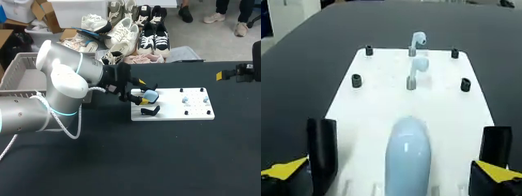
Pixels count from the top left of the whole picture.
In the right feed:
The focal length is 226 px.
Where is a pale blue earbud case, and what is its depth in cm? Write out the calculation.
Position in the image: (407, 168)
Edge pixels: (385, 163), (429, 167)
Apparent span = √((429 − 385)² + (167 − 163)²) = 44 px
Physical span ≈ 2.1 cm
Distance = focal length × physical span ÷ apparent span = 226 × 2.1 ÷ 44 = 10.8 cm
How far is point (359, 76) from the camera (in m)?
0.248
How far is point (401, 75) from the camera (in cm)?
27.0
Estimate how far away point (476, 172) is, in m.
0.093
